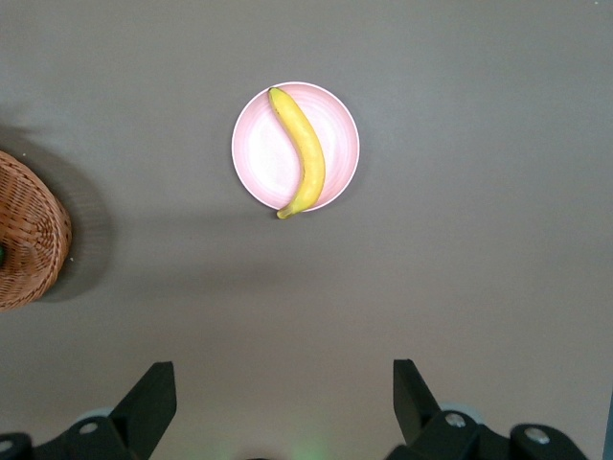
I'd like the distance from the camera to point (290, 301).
Close to 64.0 cm.
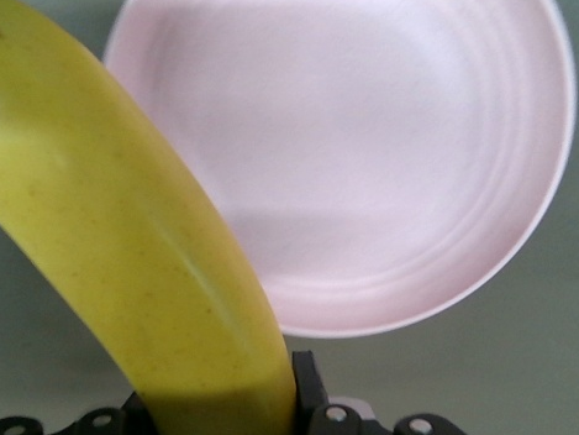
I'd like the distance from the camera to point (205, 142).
Close to 22.2 cm.
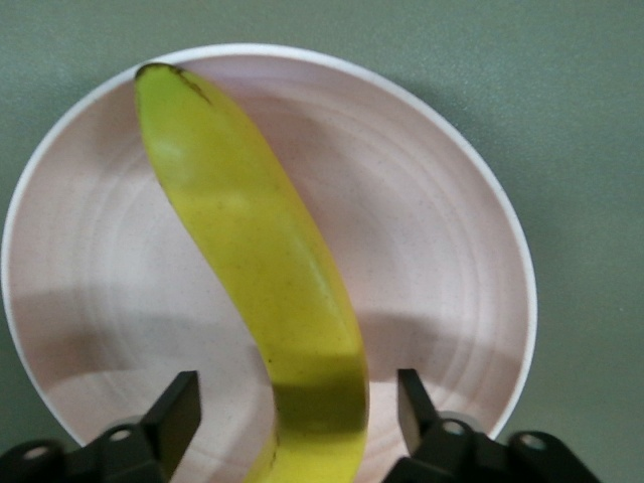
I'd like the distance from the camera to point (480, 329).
Close to 14.7 cm.
